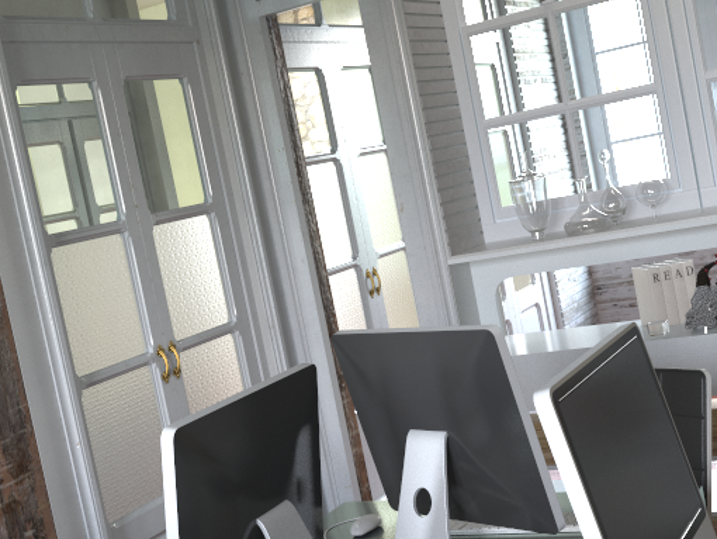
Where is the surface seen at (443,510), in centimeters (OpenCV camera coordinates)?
(16, 46, 242)

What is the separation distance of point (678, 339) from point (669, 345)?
0.03 m

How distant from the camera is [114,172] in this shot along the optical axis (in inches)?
147

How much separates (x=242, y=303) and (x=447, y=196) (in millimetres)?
783

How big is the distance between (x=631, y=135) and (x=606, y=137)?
82 mm

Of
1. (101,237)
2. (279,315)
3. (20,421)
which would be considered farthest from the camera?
(279,315)

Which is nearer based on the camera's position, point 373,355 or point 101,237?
point 373,355

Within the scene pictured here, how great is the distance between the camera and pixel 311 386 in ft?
7.40

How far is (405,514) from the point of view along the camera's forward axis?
8.21 feet

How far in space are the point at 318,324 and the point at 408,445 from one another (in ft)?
6.26

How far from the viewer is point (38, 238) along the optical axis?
326 centimetres

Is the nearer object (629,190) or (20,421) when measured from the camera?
(20,421)

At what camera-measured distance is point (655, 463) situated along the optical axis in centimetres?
191

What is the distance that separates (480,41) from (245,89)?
2.71 ft

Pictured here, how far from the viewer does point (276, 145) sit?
437cm

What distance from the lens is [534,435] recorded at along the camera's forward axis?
2.34 meters

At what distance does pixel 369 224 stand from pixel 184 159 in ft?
4.32

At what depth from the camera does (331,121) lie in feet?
16.7

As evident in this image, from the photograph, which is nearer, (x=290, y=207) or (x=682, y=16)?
(x=682, y=16)

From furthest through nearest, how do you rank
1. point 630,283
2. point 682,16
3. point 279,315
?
point 630,283 → point 279,315 → point 682,16

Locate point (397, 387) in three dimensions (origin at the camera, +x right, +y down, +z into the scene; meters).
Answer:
(0.08, 0.24, 2.52)

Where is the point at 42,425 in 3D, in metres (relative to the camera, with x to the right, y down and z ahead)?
(-0.83, 0.41, 3.21)

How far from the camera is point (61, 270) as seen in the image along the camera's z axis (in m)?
3.46
